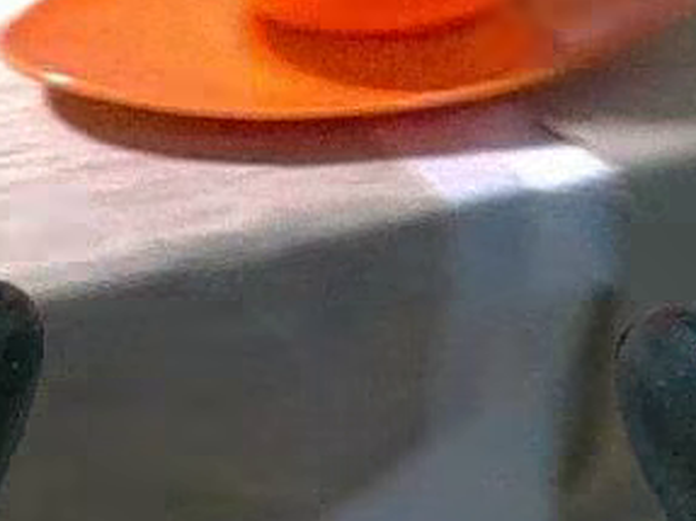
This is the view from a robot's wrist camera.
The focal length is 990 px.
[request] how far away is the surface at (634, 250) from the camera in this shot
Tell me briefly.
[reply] 27.7 centimetres, roughly.
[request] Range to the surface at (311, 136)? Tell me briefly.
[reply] Roughly 27.8 centimetres.
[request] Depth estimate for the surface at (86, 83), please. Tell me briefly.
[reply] Its depth is about 27.8 centimetres.
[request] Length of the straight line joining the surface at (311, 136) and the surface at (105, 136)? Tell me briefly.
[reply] About 6.0 centimetres, straight-line.
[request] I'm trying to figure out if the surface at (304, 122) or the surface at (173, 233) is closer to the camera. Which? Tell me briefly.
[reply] The surface at (173, 233) is in front.
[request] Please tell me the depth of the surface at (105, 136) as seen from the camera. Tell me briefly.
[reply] It's about 28.2 centimetres away.
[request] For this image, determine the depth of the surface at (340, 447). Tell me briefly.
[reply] Looks like 26.9 centimetres.
